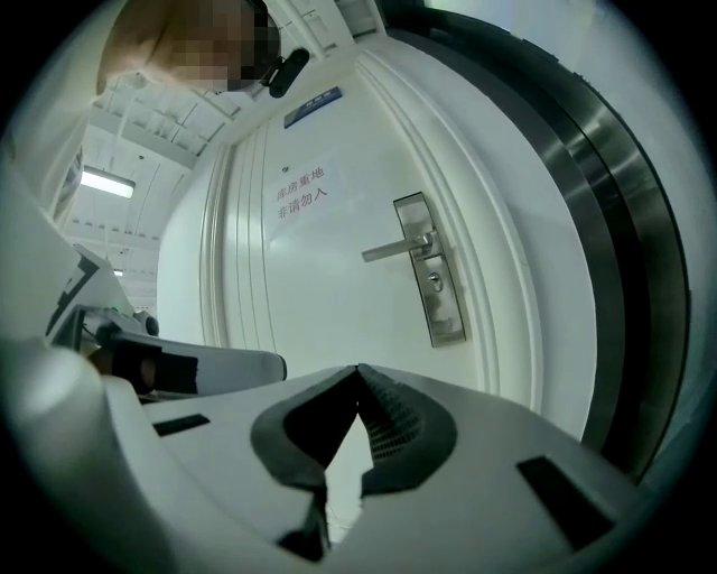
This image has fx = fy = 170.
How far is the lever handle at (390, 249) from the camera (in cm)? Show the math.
True size ≈ 13.2 cm
Edges: (362, 256), (433, 239)
Size in pixels = √((433 − 362)² + (256 − 239)²) = 73 px
Distance = focal length × true size ÷ size in pixels = 170 × 13.2 ÷ 73 = 30.7 cm
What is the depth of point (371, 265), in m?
0.38
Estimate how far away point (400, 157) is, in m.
0.37
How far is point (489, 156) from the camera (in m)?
0.26
